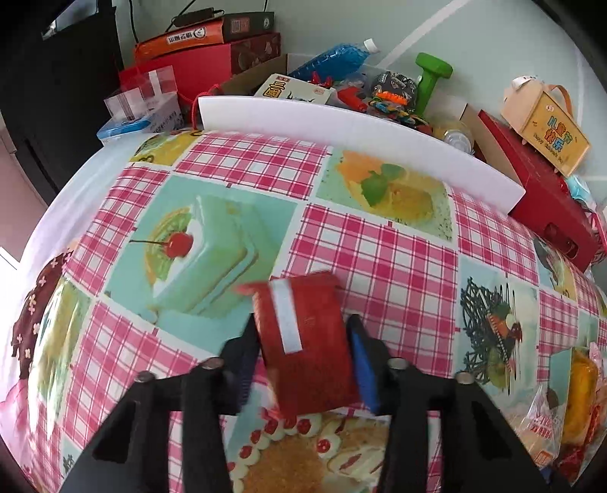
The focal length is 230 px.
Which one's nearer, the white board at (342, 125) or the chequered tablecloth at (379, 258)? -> The chequered tablecloth
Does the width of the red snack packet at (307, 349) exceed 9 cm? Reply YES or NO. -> NO
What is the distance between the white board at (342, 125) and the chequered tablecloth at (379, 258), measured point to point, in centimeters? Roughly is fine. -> About 14 cm
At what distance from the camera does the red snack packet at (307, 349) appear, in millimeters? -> About 99 mm
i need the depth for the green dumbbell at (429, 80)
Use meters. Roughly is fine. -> About 0.29 m
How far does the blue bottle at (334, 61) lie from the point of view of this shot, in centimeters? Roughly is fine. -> About 30 cm
